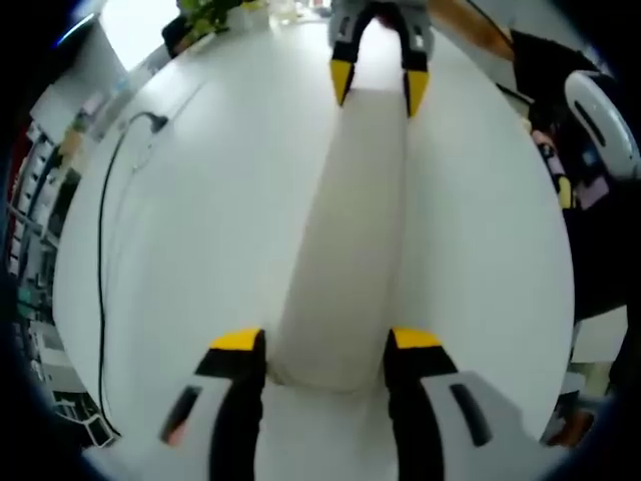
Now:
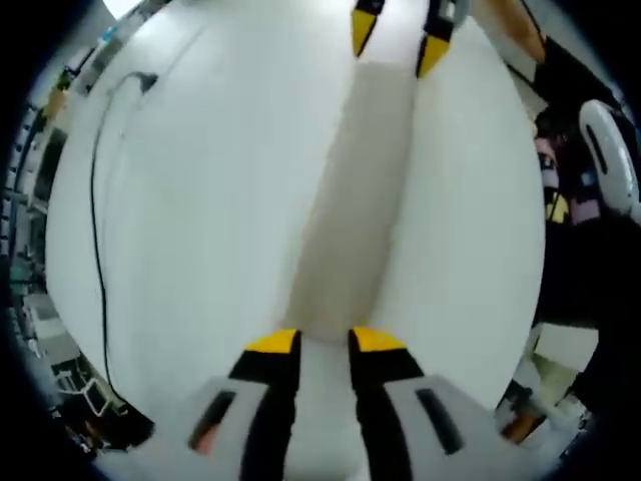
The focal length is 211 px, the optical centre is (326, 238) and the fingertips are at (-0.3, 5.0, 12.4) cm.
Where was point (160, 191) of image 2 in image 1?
[167, 220]
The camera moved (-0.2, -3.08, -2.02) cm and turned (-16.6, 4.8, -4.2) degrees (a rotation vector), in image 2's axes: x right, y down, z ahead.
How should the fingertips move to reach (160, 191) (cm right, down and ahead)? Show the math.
In image 1: (167, 220)
Lens distortion: large, but it mostly cancels out here
With the camera's turn undone = (167, 220) rotated by (16.6, -4.8, 4.2) degrees = (127, 136)
Parallax in y = 136 - 191 = -55 px
Pixels from centre = 136 - 238 = -102 px
Depth = (focal length × move down - pixels from centre × move ahead) / parallax = (211 × (-3.08) - (-102) × (-2.02)) / (-55) = (-649.88 - 206.04) / (-55) = -855.92 / (-55) = 15.6 cm
Right of the camera ≈ -16.3 cm
Down from the camera ≈ -4.6 cm
Offset = (right, down, depth) - fingertips = (-16.3, -4.6, 15.6) - (-0.3, 5.0, 12.4) = (-16.0, -9.6, 3.2) cm
Between the fingers? no
